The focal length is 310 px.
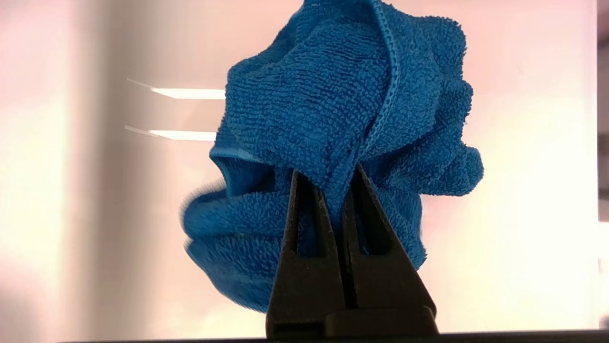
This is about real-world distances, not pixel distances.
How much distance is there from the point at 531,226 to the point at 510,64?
133 millimetres

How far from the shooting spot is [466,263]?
0.814 ft

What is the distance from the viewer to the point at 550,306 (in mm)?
248

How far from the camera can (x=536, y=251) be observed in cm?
24.8

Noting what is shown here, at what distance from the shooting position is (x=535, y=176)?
248 millimetres

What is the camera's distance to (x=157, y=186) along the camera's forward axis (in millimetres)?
254

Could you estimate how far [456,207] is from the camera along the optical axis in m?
0.25

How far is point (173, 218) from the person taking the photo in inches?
9.96

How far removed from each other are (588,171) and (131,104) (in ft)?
1.25

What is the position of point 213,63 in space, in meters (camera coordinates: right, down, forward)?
(-0.077, -0.091, 0.256)

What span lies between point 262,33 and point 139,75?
108mm

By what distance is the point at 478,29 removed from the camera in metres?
0.24

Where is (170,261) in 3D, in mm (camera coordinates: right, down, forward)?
(-112, 74, 253)

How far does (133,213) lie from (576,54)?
38.6cm
